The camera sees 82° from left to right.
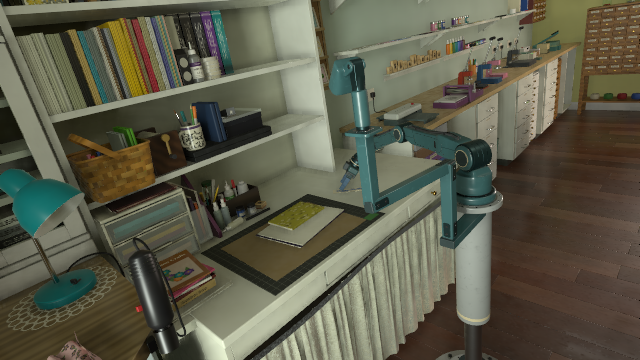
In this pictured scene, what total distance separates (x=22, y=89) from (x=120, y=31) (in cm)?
34.6

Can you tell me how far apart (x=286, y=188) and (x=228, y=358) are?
39.72 inches

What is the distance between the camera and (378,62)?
2.70m

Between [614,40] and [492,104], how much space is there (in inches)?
103.89

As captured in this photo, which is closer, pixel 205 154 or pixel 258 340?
pixel 258 340

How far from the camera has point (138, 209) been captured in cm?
138.0

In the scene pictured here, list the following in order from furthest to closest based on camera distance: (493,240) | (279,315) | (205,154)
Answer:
(493,240)
(205,154)
(279,315)

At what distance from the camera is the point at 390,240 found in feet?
5.08

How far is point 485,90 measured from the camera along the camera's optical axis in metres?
2.88

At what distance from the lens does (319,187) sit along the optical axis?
1.89m

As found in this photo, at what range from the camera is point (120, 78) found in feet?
4.06

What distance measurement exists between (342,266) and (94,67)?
1.07 meters

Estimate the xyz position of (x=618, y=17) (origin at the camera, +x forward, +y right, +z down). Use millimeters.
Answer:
(4183, 3377, -1839)

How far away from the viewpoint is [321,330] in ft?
4.36

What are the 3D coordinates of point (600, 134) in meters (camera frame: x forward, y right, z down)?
(4.048, 3.071, -0.498)

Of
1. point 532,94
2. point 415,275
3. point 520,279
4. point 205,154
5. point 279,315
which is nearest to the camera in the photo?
point 279,315

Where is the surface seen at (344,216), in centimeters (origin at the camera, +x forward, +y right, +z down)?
(154.8, 10.3, 15.3)

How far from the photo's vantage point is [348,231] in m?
1.43

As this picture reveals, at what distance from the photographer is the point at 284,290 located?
1.16 m

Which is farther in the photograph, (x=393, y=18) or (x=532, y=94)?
(x=532, y=94)

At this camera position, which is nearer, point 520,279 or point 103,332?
point 103,332

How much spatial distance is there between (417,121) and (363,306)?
1.30m

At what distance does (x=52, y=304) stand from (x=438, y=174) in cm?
106.3
